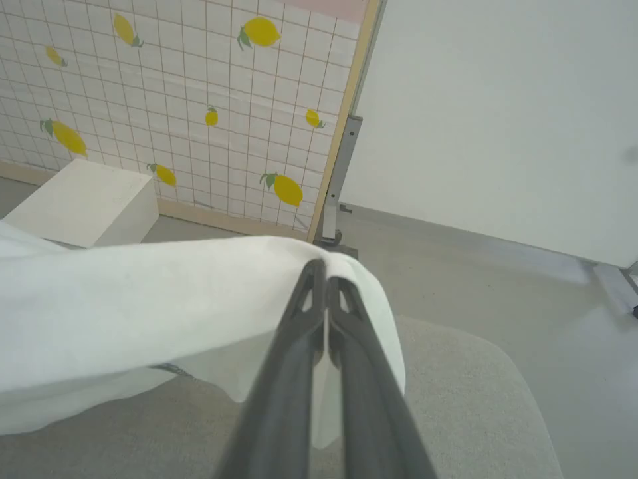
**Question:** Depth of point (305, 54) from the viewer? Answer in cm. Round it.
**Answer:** Approximately 66cm.

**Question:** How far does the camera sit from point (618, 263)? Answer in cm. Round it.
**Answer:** Approximately 116cm.

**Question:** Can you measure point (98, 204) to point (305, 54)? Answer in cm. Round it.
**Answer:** Approximately 61cm.

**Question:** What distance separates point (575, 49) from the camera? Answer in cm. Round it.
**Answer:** Approximately 75cm.

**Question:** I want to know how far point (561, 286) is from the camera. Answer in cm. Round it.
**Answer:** Approximately 115cm.

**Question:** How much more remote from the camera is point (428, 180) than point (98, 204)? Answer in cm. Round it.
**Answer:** Approximately 23cm.

